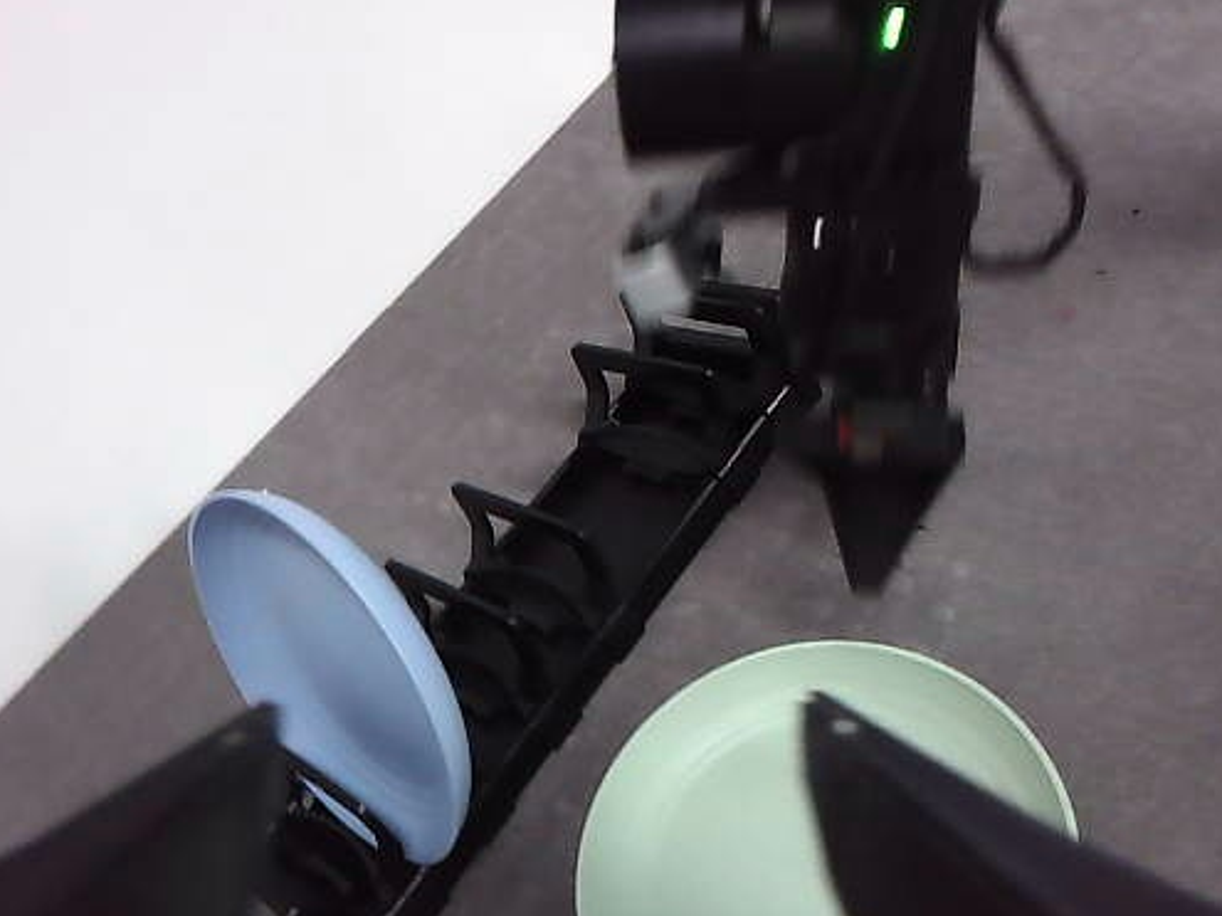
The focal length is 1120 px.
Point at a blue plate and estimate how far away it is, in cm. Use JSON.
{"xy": [317, 635], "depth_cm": 55.6}
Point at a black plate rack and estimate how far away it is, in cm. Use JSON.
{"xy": [569, 569], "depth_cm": 61.3}
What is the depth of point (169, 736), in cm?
69.8
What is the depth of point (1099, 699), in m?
0.47
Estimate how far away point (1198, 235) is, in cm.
60.9
